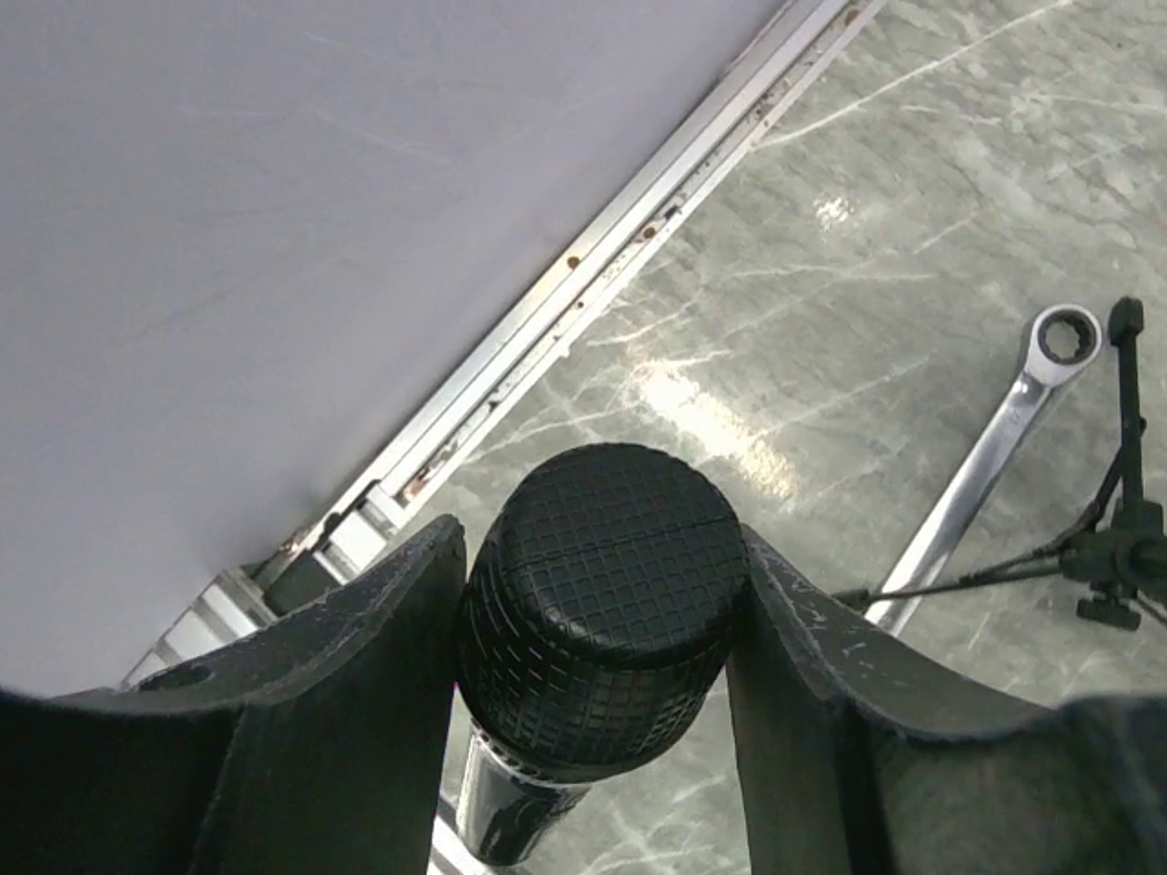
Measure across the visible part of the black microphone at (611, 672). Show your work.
Real span: about 3.9 cm
Edge pixels: (459, 615), (701, 706)
Span in pixels = sqrt((701 - 459)^2 + (706 - 615)^2) = 259 px
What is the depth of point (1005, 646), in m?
0.361
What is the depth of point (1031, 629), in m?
0.360
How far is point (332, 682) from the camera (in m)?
0.074
